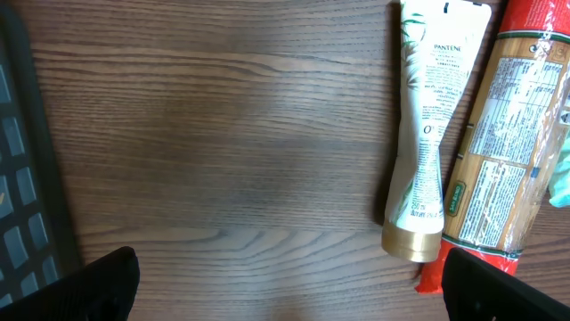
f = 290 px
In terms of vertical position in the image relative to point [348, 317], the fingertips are further up.
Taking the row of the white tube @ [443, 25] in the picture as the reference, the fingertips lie below it.
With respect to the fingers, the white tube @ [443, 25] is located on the right.
